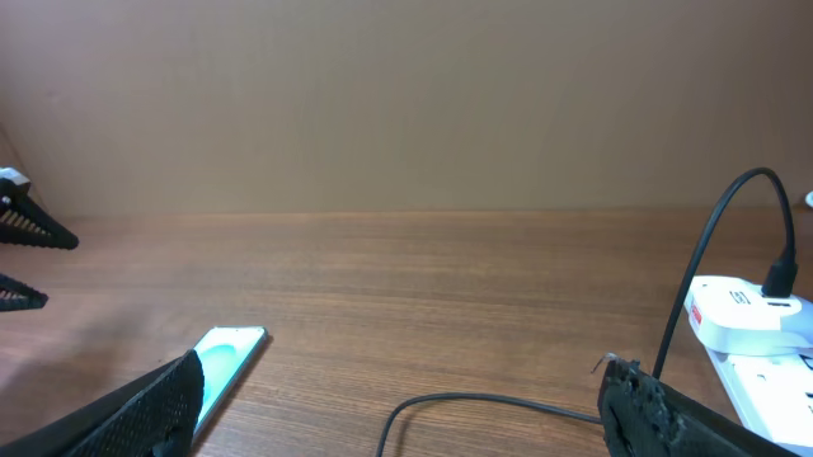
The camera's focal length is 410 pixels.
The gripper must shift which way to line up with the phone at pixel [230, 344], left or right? left
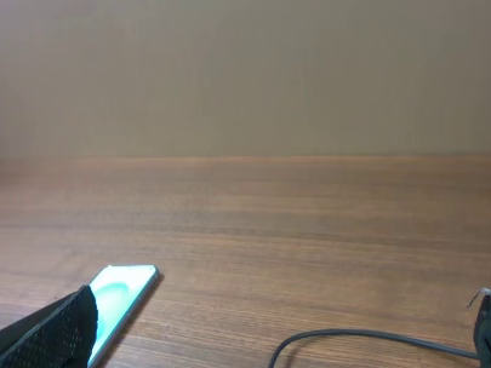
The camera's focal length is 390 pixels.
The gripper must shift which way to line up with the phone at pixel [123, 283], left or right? left
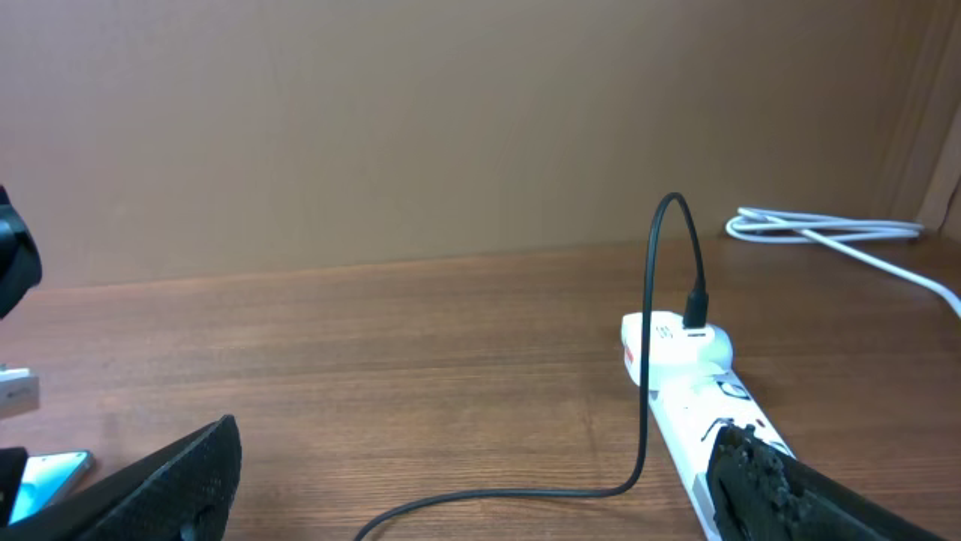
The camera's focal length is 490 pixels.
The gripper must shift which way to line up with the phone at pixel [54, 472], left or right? left
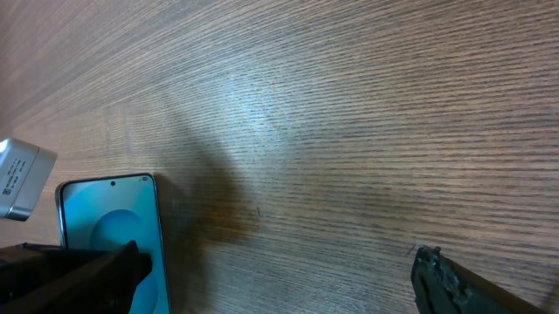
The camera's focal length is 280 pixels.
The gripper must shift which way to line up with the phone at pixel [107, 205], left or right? left
